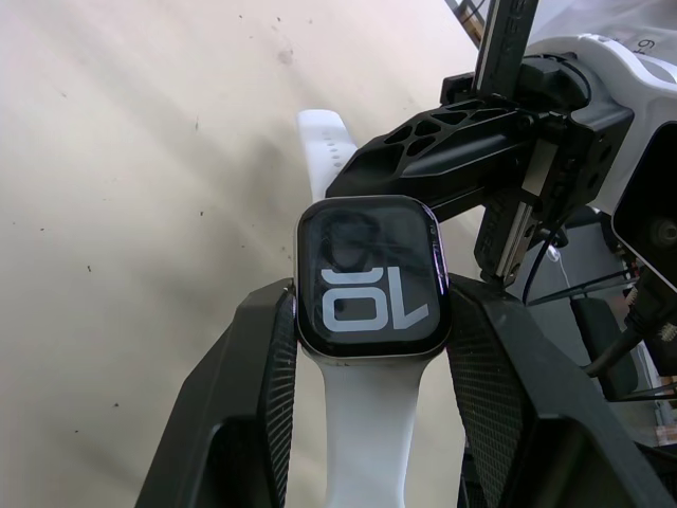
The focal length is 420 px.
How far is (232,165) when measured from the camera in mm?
205

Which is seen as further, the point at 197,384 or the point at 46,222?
the point at 46,222

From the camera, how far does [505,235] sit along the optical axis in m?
0.158

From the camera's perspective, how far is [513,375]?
60 mm

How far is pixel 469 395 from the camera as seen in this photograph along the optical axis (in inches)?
3.20

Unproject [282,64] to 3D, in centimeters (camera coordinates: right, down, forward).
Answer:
(-3.5, -12.2, 27.0)

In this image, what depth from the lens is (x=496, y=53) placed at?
0.441ft

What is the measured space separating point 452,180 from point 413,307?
4.2 cm

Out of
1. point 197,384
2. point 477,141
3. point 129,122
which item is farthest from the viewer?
point 129,122

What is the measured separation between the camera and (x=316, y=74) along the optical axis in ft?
0.962

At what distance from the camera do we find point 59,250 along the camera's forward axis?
13.7 centimetres

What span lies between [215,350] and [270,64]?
0.771 feet

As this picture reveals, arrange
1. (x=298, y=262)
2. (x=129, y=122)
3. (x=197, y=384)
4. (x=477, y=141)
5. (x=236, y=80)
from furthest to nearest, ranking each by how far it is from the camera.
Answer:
(x=236, y=80) > (x=129, y=122) > (x=477, y=141) > (x=298, y=262) > (x=197, y=384)

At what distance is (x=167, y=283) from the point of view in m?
0.158

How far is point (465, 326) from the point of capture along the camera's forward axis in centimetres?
8.4

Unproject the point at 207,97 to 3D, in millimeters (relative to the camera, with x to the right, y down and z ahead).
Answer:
(-66, -79, 211)

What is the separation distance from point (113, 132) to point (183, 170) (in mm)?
31

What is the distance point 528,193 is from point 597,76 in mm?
48

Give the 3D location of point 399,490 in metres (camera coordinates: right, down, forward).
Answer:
(0.015, 0.057, 0.096)

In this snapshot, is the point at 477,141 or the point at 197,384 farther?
the point at 477,141

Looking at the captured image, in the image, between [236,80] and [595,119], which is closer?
[595,119]

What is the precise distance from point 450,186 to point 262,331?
6.8cm

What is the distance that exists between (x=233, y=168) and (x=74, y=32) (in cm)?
8.5
